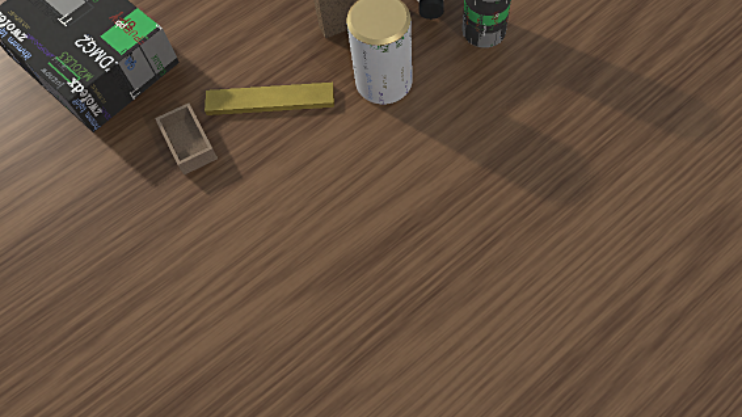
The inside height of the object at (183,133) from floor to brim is 2 cm.
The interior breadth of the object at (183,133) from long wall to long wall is 3 cm.
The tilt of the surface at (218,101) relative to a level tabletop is 0°.
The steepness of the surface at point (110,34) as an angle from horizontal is 0°.
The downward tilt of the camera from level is 66°.
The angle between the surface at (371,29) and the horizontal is 0°.
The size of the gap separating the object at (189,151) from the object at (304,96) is 1 cm.
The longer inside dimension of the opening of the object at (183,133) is 6 cm.
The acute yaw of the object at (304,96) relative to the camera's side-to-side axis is 3°.
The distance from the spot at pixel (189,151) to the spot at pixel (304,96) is 14 cm.
